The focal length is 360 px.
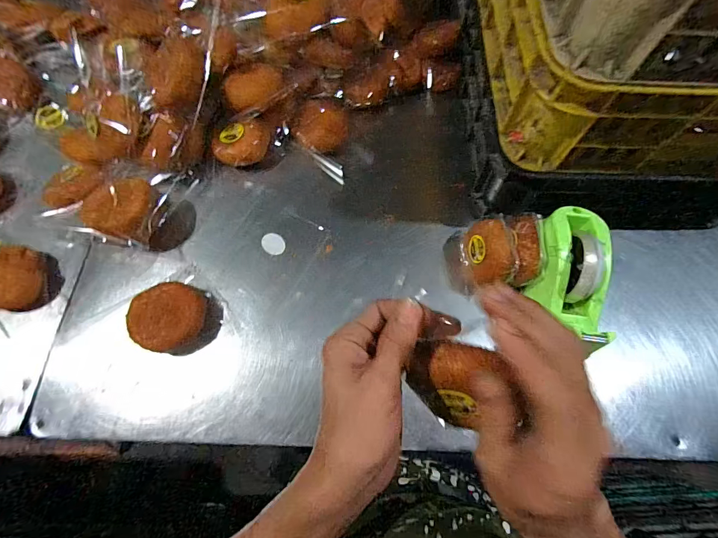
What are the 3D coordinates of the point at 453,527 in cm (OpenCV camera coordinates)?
(8.2, 22.3, 31.9)

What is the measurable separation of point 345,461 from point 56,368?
48.9cm

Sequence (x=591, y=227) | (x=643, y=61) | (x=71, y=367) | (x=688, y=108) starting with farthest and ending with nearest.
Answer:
(x=71, y=367) → (x=591, y=227) → (x=688, y=108) → (x=643, y=61)

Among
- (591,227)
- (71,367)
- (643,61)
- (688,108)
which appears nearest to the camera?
(643,61)

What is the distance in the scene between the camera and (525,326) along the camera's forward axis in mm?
179

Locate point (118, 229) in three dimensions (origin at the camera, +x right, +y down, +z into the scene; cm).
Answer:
(-33.5, -5.6, 51.7)

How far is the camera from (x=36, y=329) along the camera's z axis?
0.516 metres

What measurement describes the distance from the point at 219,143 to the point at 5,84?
365 millimetres

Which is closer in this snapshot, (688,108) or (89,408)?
(688,108)

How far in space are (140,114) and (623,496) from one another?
3.754 feet

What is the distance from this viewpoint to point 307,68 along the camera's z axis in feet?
1.892

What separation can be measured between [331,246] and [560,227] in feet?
1.025

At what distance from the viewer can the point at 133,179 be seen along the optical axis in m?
0.525

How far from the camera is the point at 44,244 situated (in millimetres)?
545

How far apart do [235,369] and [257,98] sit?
0.405 meters

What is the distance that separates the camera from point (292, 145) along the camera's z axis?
1.955 feet

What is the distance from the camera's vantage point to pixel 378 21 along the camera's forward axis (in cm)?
61.8

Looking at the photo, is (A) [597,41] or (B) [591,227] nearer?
(A) [597,41]

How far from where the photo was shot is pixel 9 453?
483 mm

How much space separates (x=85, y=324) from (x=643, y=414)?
0.761 metres

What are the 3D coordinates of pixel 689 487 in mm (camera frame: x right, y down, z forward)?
(701, 462, 763)

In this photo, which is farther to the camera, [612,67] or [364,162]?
[364,162]

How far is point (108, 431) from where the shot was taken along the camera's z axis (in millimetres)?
478
